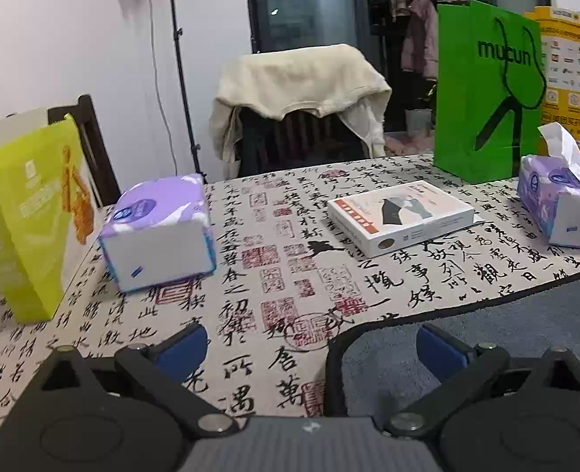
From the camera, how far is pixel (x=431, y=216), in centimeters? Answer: Roughly 29.8 centimeters
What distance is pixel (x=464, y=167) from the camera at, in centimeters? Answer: Roughly 42.3 centimeters
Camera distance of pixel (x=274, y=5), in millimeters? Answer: Roughly 1542 millimeters
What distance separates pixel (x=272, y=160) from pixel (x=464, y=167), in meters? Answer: Roughly 0.895 meters
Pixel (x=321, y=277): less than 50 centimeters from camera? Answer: Yes
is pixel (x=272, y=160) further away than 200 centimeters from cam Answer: No
